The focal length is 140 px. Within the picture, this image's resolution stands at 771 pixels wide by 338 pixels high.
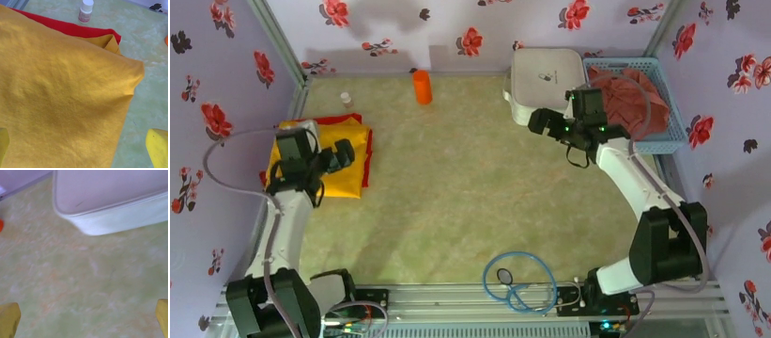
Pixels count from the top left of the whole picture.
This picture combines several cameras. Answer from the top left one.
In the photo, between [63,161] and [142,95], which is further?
[142,95]

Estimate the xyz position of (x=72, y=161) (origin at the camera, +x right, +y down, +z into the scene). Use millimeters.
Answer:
(-14, 92, 161)

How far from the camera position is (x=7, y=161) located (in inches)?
5.61

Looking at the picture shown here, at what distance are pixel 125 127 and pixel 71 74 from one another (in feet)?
0.528

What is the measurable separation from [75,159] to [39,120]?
6.4 cm

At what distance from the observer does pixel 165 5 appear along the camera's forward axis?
1.425 feet

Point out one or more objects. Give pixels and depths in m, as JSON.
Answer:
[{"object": "folded golden-yellow t-shirt", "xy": [47, 94], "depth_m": 0.165}, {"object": "folded bright red t-shirt", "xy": [75, 28], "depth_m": 0.222}, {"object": "small white bottle", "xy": [85, 11], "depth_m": 0.313}]

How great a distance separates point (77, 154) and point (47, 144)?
0.038 metres

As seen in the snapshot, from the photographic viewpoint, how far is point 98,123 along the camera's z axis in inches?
6.87

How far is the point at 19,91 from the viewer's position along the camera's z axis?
0.156 metres

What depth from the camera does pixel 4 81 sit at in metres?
0.153

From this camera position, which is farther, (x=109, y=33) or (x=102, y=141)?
(x=109, y=33)

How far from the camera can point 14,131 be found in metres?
0.147

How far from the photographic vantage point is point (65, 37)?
171 mm

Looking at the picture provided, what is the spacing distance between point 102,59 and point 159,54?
0.823 ft

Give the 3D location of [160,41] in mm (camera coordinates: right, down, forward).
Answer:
(203, -114, 375)

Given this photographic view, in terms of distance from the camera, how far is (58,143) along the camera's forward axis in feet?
0.523

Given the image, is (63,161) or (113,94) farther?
(113,94)
